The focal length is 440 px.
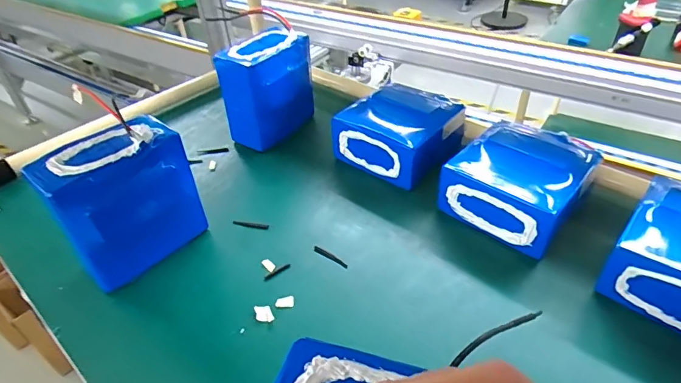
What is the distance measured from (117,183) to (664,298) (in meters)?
0.548

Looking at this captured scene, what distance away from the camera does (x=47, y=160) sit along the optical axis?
458 mm

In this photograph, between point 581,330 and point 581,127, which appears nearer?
point 581,330

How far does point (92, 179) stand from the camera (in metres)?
0.441

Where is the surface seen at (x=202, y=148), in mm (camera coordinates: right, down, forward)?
(-232, -73, 740)

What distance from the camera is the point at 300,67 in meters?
0.691

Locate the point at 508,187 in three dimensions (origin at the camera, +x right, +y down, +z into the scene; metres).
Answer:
(0.186, -0.004, 0.491)

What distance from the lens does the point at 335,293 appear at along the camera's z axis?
0.489 meters

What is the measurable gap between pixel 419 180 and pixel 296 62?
26.3cm

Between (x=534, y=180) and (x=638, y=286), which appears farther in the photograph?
(x=534, y=180)

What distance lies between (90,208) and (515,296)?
454 millimetres

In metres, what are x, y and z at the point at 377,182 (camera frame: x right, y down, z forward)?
(0.053, -0.013, 0.632)

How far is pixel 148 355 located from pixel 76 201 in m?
0.187

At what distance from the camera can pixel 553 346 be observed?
0.424m

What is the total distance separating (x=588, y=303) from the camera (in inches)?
18.33

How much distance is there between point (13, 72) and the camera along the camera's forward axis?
7.607 ft

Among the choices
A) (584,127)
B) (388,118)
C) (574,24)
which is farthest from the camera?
(584,127)

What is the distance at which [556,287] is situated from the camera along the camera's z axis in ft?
1.595

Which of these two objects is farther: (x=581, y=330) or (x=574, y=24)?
(x=574, y=24)

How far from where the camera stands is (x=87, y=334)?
51.5cm

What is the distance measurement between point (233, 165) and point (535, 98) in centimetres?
174.5

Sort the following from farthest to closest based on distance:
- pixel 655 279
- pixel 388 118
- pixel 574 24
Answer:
pixel 574 24, pixel 388 118, pixel 655 279

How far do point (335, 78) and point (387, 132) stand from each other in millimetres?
278
